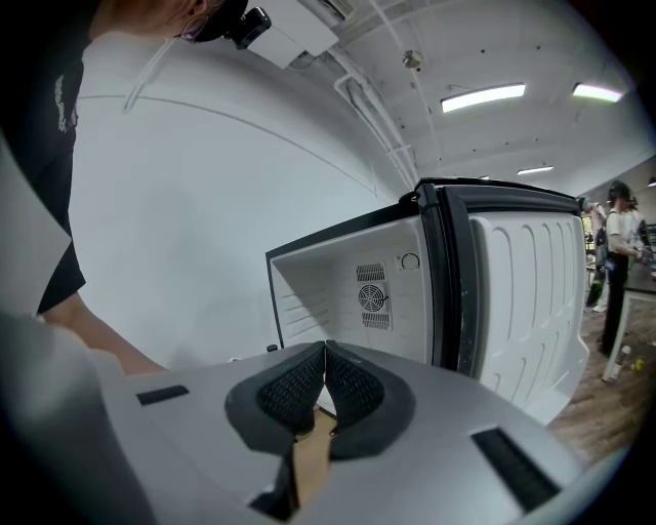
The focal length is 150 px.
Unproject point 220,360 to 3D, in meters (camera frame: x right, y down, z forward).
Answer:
(-0.441, 0.401, 0.495)

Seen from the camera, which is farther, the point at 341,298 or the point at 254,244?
the point at 254,244

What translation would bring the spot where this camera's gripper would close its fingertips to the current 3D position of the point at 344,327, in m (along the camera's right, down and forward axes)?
(0.064, 0.172, 0.404)

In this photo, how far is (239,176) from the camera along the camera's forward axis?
2.121 ft

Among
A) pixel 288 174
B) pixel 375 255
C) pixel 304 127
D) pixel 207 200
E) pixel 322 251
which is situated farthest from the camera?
pixel 304 127

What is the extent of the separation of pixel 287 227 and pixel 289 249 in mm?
558

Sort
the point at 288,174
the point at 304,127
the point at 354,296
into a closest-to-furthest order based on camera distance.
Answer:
the point at 354,296 → the point at 288,174 → the point at 304,127

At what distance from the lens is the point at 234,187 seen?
0.626 metres

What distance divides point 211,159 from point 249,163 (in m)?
0.201

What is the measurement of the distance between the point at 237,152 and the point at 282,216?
1.414ft

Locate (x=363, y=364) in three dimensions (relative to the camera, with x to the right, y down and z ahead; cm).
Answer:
(1.9, 5.7, 7.6)

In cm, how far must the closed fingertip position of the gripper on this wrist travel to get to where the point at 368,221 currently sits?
16.0

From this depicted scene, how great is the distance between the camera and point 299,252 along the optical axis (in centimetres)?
31.7

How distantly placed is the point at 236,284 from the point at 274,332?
302 millimetres

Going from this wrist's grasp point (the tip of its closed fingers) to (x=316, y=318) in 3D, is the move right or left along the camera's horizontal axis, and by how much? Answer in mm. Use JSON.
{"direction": "left", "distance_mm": 33}

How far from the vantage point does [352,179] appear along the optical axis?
1.530 meters

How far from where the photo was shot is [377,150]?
93.52 inches

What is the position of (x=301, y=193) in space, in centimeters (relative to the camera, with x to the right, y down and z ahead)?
(-17.6, -45.8, 95.9)

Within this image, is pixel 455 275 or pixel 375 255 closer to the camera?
pixel 455 275

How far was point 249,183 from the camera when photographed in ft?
2.259

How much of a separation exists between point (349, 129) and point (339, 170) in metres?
0.991

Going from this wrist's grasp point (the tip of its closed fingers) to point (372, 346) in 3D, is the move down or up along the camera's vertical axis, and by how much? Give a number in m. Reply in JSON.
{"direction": "down", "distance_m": 0.212}

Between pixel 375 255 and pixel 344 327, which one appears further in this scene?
pixel 344 327

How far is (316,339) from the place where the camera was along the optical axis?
0.477 meters

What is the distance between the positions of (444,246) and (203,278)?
27.94 inches

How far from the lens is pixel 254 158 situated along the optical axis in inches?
28.05

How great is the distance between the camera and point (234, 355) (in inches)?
21.35
